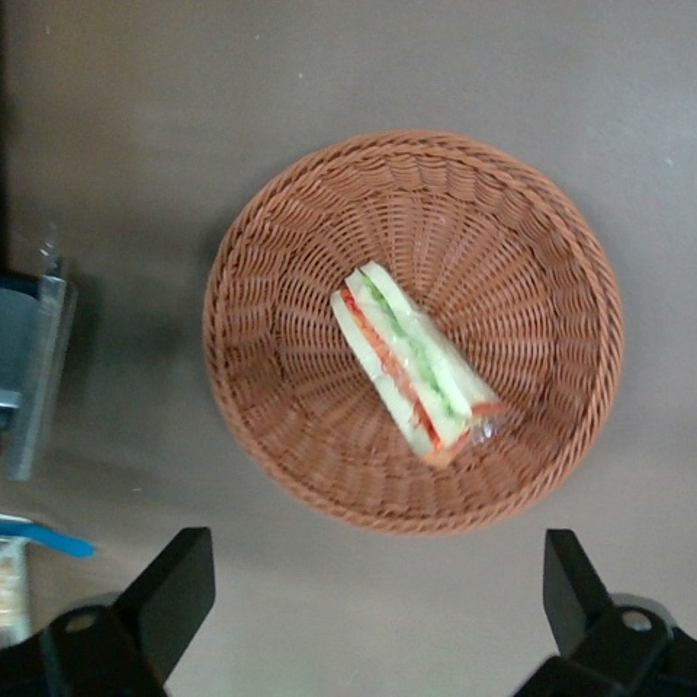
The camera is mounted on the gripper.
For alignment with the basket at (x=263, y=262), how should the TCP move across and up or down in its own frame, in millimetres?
left by 102 mm; up by 78 mm
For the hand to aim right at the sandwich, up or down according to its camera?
up
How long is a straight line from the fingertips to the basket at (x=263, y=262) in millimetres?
287 mm
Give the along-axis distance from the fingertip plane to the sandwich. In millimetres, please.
198 mm
